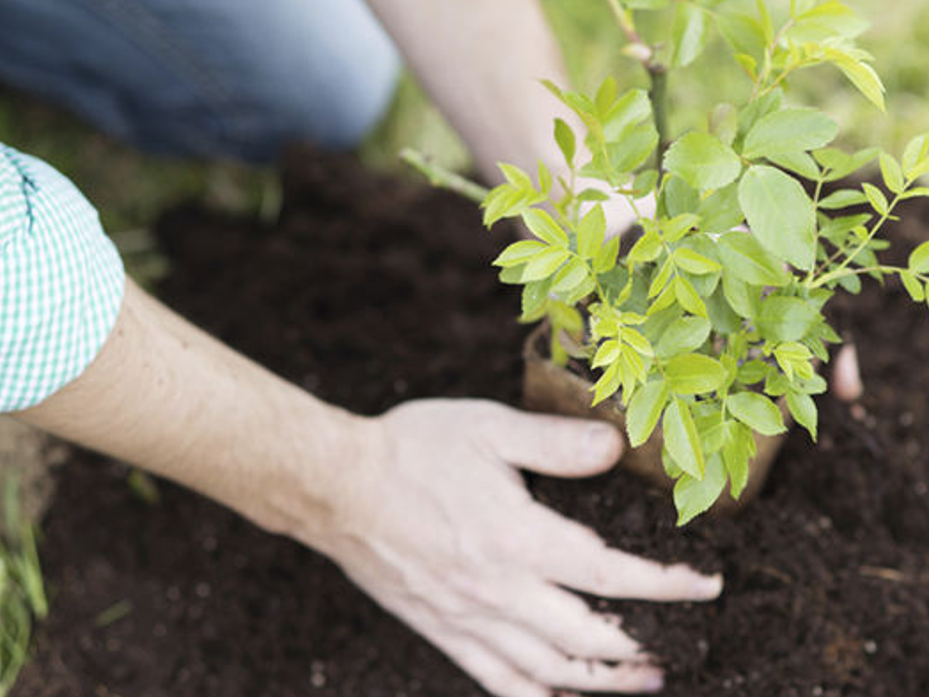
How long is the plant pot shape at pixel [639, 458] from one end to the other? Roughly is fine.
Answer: About 12cm.
